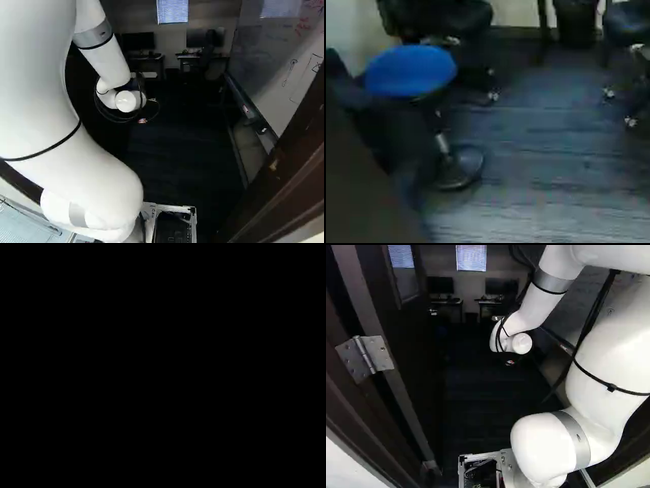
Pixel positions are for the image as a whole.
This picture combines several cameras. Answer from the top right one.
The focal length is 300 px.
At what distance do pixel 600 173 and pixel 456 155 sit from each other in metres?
0.707

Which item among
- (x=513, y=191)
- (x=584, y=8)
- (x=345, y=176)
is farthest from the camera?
(x=584, y=8)

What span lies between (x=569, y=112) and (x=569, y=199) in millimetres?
731

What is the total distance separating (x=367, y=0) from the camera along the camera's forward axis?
2603 mm

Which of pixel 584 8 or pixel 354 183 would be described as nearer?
pixel 354 183

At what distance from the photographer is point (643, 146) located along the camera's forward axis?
1474 millimetres

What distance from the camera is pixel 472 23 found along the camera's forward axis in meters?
1.867

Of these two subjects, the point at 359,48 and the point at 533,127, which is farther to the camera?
the point at 359,48

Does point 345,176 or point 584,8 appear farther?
point 584,8

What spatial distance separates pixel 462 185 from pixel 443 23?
89.5cm

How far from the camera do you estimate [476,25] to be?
1885 mm

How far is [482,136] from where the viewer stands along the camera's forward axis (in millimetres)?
1835

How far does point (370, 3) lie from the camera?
2.625 m

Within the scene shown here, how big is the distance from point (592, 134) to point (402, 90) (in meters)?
0.967

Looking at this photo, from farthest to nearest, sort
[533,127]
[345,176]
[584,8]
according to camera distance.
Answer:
1. [584,8]
2. [533,127]
3. [345,176]

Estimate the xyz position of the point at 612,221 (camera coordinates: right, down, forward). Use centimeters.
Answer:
(50.2, 40.4, 113.6)

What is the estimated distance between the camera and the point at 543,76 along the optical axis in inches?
91.91

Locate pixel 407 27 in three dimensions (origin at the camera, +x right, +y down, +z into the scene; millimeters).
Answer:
(-391, -476, 1937)

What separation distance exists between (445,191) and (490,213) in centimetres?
26.7

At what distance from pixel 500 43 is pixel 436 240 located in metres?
2.097

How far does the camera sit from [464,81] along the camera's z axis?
2.396 m

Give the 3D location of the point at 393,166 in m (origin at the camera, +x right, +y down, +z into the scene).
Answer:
(-0.463, 0.245, 1.734)

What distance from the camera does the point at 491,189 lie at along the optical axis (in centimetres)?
146.3
